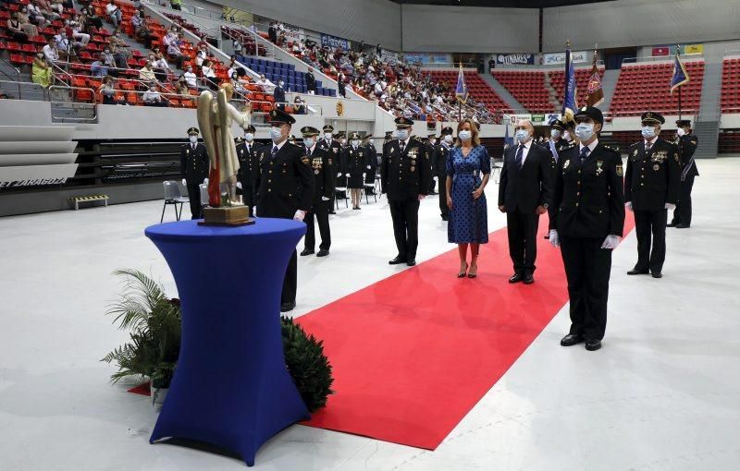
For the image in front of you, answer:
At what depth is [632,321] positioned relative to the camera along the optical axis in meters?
4.84

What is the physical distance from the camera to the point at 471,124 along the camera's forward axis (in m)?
6.05

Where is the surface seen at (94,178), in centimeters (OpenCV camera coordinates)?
(-598, -124, 1371)

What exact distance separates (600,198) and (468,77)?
115 feet

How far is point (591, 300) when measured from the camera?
164 inches

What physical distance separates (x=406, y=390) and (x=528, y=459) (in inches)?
36.5

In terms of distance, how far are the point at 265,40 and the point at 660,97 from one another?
20398mm

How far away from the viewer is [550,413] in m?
3.21

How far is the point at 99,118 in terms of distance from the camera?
43.6ft

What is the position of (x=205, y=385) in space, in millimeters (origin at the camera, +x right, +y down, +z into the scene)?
(-740, 677, 2844)

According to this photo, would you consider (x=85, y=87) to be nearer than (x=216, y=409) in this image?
No

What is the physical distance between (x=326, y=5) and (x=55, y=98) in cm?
1978

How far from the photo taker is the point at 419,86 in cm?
3259

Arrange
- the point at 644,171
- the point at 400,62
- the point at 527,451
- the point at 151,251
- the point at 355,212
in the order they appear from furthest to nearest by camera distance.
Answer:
the point at 400,62 → the point at 355,212 → the point at 151,251 → the point at 644,171 → the point at 527,451

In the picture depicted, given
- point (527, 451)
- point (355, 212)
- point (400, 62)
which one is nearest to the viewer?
point (527, 451)

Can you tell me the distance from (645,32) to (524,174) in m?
33.6

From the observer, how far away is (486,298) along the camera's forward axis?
561 centimetres

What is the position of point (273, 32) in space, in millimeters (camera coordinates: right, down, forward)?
(-3823, -8030, 24969)

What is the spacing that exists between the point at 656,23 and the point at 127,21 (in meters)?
28.3

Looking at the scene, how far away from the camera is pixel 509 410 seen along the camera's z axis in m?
3.25

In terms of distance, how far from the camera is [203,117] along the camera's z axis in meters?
2.97

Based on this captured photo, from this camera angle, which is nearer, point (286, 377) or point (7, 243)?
point (286, 377)

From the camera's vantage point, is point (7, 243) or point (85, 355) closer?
point (85, 355)
